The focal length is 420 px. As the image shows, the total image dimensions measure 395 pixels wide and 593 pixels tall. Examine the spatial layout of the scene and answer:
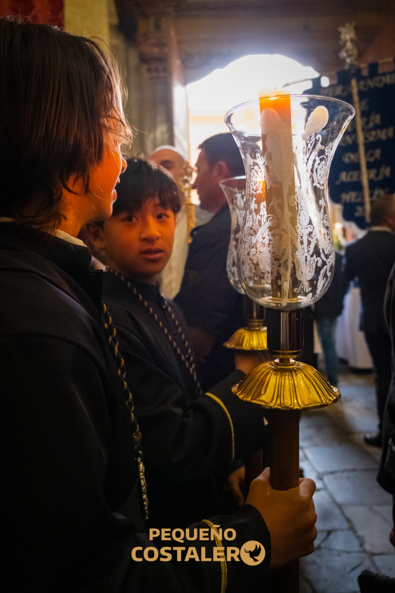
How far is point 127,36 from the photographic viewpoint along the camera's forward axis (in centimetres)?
424

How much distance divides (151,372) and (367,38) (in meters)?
4.83

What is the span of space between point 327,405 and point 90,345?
316 millimetres

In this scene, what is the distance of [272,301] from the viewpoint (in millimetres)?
591

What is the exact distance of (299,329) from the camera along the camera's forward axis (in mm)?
589

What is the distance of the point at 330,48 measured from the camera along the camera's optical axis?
171 inches

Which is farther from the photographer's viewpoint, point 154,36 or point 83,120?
point 154,36

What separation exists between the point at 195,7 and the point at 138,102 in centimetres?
114

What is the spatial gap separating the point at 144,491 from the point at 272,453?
27cm

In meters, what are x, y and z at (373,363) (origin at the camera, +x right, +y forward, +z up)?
(1.24, 2.95, -0.47)

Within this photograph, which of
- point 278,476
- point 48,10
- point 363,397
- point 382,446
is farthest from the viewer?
point 363,397

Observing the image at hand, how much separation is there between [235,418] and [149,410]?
0.56ft

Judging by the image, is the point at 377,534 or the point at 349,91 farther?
the point at 349,91

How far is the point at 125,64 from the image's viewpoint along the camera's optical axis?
410 centimetres

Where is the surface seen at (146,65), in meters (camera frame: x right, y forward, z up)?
(-0.51, 4.18, 2.31)

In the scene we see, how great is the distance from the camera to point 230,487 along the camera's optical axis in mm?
1091

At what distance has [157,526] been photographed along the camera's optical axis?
0.84 metres

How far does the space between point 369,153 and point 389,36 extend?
5.13 feet

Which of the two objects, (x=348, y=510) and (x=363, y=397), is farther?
(x=363, y=397)

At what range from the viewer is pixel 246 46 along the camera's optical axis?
14.2ft

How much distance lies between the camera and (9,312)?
1.47 ft

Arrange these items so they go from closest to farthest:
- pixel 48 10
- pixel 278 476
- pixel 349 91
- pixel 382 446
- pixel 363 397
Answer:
pixel 278 476 < pixel 382 446 < pixel 48 10 < pixel 349 91 < pixel 363 397

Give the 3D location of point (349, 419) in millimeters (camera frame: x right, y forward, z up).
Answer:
(1219, 3355, -981)
